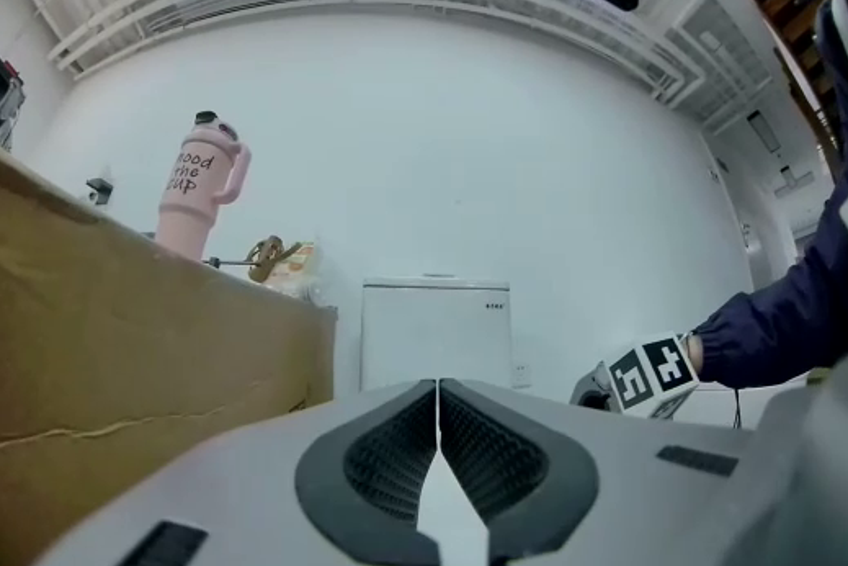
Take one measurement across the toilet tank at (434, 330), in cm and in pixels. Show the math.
Physical size ≈ 35.2 cm
Opposite edges: (362, 332), (512, 329)
Size in the image = √((512 - 362)² + (332 - 329)²) = 150 px
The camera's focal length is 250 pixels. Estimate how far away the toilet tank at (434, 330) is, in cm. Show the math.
Depth = focal length × physical size / size in the image = 250 × 35.2 / 150 = 58.7 cm
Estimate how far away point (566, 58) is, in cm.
136.8
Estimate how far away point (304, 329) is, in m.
0.433
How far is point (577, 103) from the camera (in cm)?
121.5
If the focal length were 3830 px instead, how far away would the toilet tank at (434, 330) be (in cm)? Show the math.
Depth = focal length × physical size / size in the image = 3830 × 35.2 / 150 = 898.8 cm
